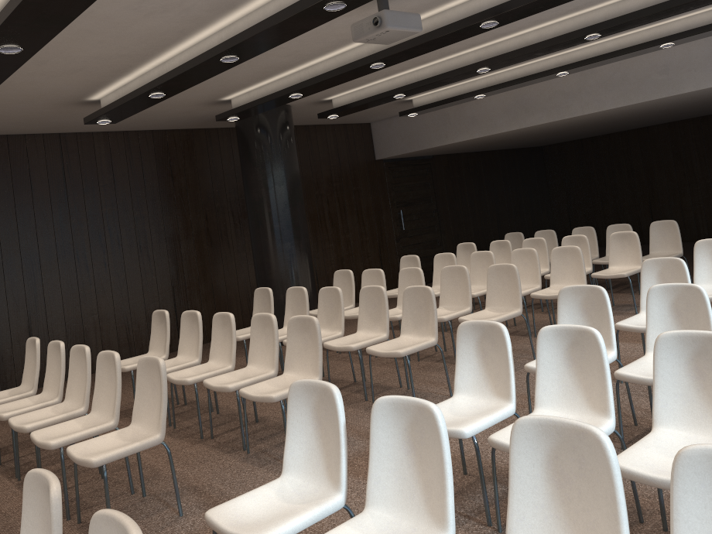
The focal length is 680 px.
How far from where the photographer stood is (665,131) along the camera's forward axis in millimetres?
13718

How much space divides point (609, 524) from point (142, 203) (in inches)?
330

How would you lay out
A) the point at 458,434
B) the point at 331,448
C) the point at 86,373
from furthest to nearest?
the point at 86,373
the point at 458,434
the point at 331,448

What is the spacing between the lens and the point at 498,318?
20.6 feet

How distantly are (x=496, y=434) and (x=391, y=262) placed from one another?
363 inches

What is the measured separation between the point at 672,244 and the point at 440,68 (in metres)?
3.99

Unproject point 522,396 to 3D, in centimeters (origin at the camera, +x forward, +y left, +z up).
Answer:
(549, -130, -99)

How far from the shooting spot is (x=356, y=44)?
614 cm

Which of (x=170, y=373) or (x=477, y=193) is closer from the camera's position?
(x=170, y=373)

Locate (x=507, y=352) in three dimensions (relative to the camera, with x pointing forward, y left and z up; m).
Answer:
(3.81, -0.83, -0.46)

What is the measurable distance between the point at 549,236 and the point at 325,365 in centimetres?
456

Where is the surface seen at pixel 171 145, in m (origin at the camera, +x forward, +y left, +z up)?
(9.71, 2.69, 1.77)

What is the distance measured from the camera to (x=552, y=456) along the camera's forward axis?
2.25 metres

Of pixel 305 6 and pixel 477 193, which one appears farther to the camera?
pixel 477 193

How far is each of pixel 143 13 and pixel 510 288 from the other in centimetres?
414

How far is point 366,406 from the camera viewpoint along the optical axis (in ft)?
19.1

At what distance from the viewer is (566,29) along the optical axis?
634 centimetres

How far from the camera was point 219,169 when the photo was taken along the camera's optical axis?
10.2 metres

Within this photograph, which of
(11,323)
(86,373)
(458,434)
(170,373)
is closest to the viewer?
(458,434)

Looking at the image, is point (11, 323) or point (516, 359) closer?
point (516, 359)

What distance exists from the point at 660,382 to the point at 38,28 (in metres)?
3.76

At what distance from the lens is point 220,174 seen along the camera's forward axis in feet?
33.6

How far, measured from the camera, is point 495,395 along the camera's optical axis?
390cm
